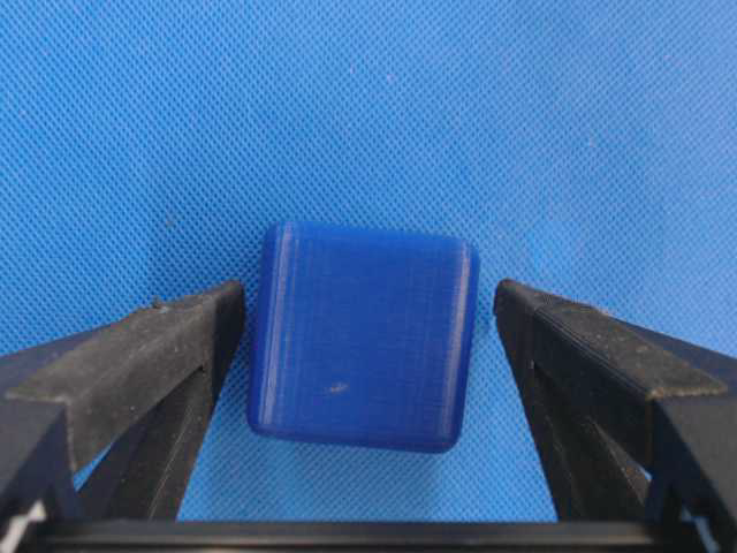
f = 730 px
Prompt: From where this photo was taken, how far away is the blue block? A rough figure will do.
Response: 144 mm

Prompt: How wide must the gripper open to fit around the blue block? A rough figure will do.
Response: 42 mm

